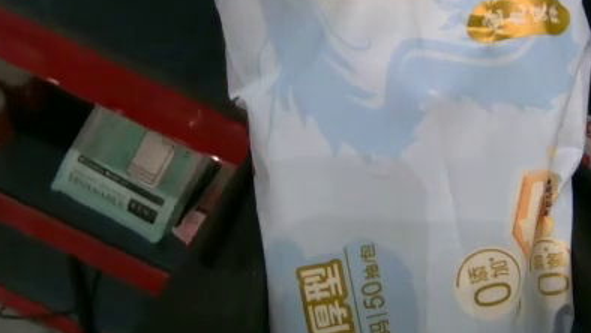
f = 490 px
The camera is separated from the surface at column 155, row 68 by 40 cm.
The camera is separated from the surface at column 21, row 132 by 82 cm.
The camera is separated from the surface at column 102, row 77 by 40 cm.
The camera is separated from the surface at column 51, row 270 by 107 cm.
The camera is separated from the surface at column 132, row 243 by 75 cm.
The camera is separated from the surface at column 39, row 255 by 108 cm.
